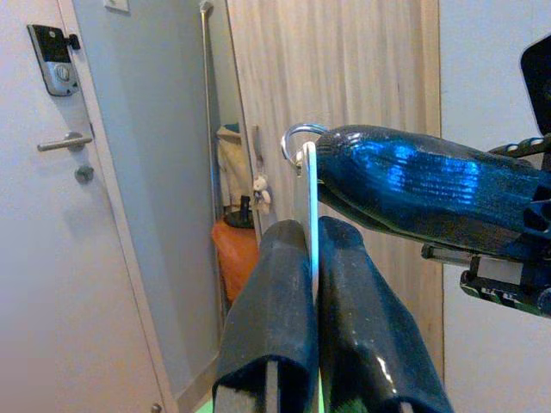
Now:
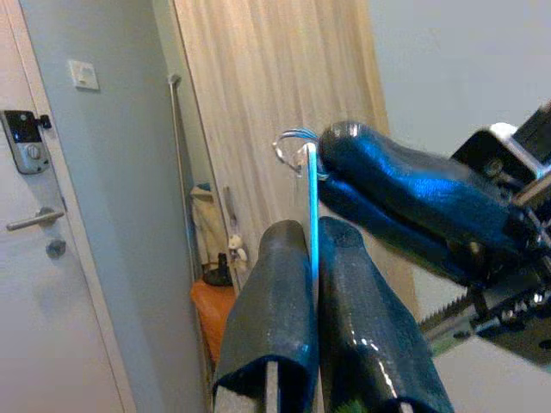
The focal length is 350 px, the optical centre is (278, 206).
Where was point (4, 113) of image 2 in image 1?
[33, 27]
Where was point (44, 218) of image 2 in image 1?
[73, 142]
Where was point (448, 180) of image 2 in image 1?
moved
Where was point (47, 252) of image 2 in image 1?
[76, 177]
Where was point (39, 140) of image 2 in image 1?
[68, 61]
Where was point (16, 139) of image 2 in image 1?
[45, 57]
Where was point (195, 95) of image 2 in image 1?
[229, 24]
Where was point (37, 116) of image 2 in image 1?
[66, 35]
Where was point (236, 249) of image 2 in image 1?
[260, 191]
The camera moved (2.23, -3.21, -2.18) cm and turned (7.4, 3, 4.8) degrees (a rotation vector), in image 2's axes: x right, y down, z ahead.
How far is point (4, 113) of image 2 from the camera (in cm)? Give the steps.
Match in image 1: (33, 27)
Lens distortion: small
Corrected for the turn = (33, 27) rotated by (-7.4, -3, -4.8) degrees = (6, 96)
Shift in y = 96 − 113 = -17 px
Pixels from centre = 96 − 206 = -110 px
Depth = (focal length × move down − pixels from centre × move ahead) ÷ shift = (350 × (-3.21) − (-110) × (-2.18)) ÷ (-17) = (-1123.5 − 239.8) ÷ (-17) = -1363.3 ÷ (-17) = 80.2 cm
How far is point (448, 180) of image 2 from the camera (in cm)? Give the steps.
Match in image 1: it moved, so can't triangulate
Depth ≈ 10.7 cm
